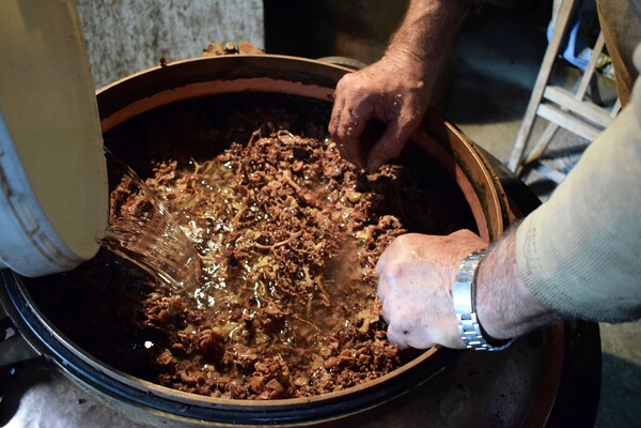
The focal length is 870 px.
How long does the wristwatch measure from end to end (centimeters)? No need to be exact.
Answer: 7 cm
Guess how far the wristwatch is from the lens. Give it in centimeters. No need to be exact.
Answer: 63 cm
